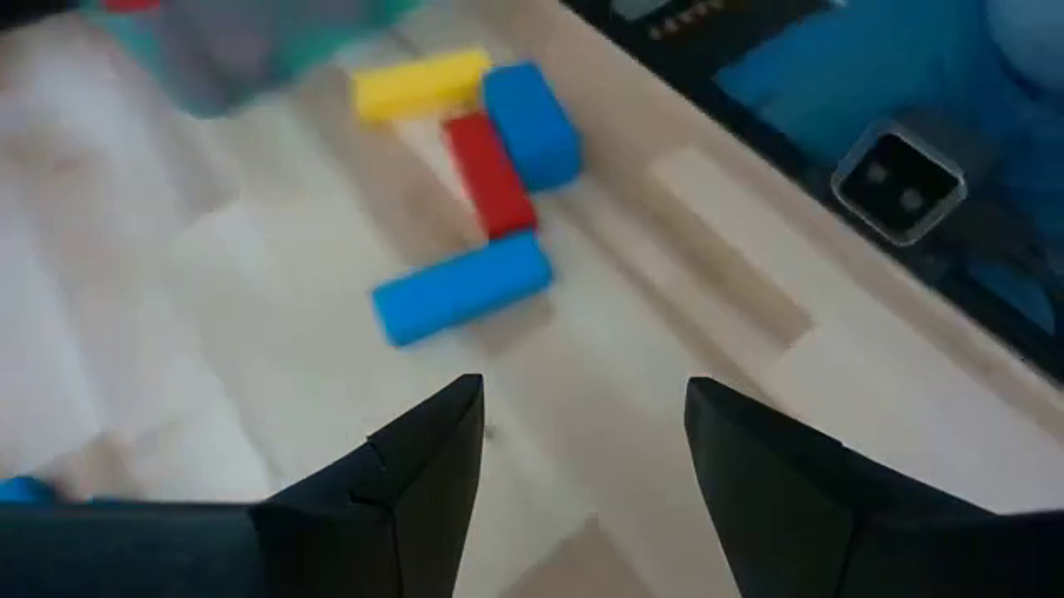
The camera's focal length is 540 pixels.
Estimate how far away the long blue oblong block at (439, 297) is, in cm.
23.0
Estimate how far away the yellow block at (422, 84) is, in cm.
29.2
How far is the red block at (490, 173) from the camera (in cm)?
25.9
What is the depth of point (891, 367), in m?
0.23
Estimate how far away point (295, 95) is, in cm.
30.4
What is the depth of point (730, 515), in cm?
8.5
